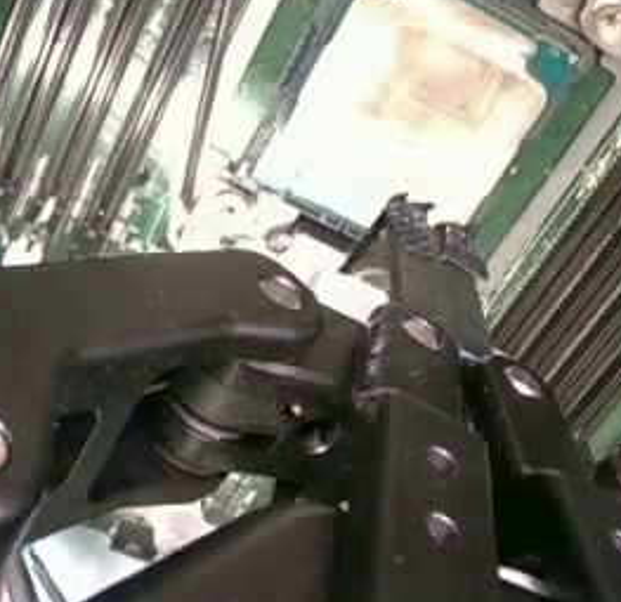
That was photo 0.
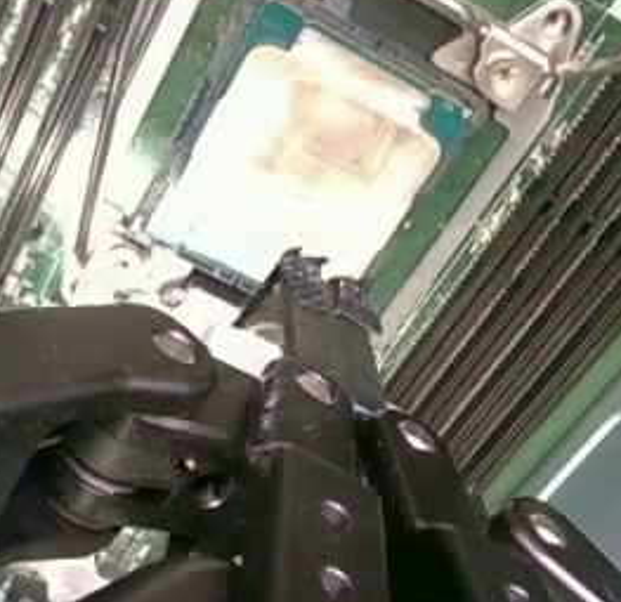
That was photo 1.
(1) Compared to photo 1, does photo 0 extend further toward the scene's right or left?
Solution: left
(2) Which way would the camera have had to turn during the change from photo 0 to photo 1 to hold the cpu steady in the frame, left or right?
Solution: left
